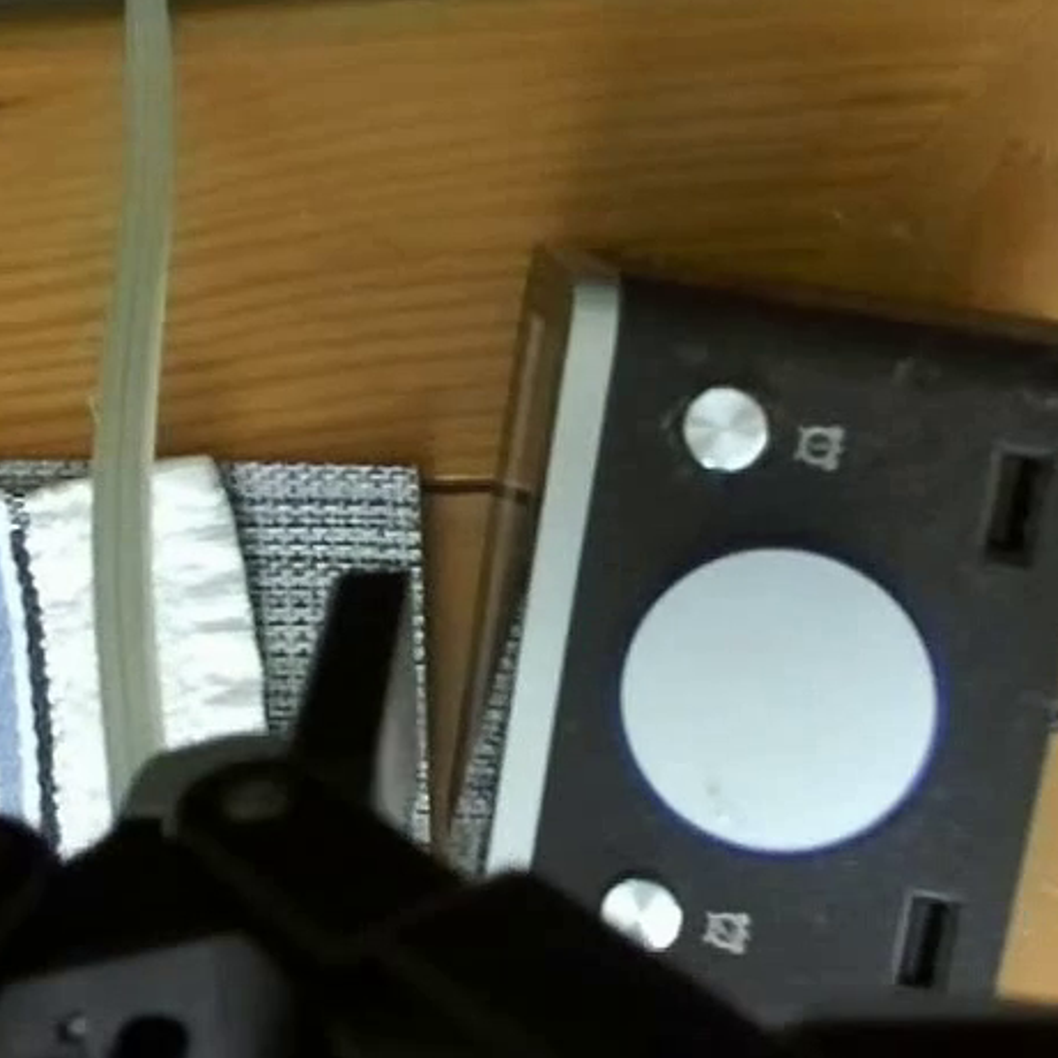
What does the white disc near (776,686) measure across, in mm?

40 millimeters

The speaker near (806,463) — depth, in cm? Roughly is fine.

21 centimeters

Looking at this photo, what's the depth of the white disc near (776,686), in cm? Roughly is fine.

21 centimeters

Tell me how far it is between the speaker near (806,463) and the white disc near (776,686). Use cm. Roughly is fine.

3 centimeters

